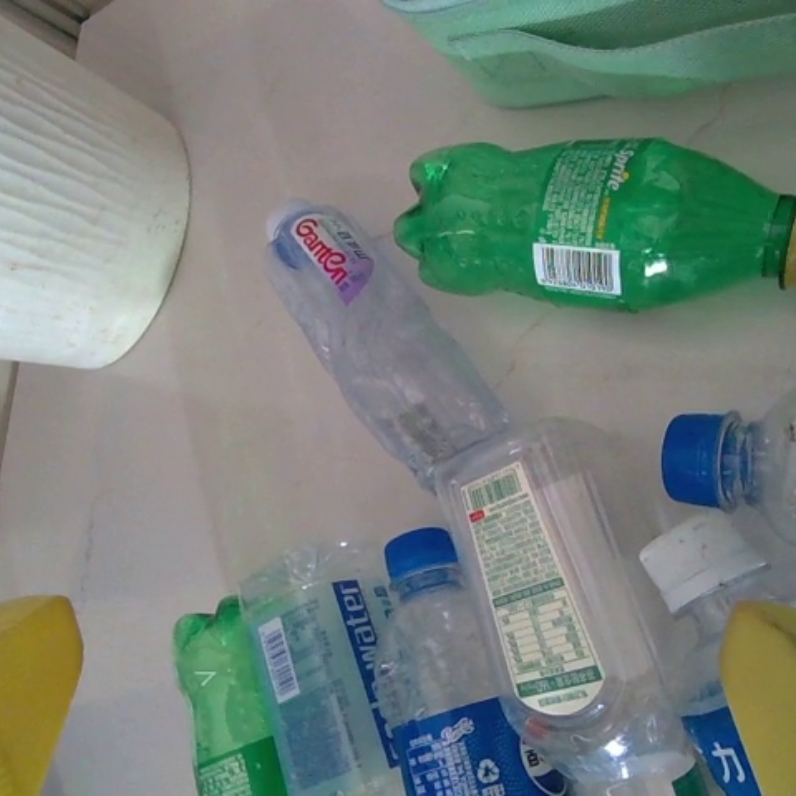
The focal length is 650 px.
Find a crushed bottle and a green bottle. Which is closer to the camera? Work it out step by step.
Crushed bottle: at (378, 357), depth: about 27.4 cm
Green bottle: at (611, 224), depth: about 21.0 cm
Comparison: 21.0 < 27.4
Closer to the camera: green bottle
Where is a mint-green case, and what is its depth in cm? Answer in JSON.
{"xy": [660, 42], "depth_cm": 20.4}
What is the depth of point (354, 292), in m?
0.289
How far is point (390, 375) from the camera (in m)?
0.269
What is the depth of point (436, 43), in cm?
26.9
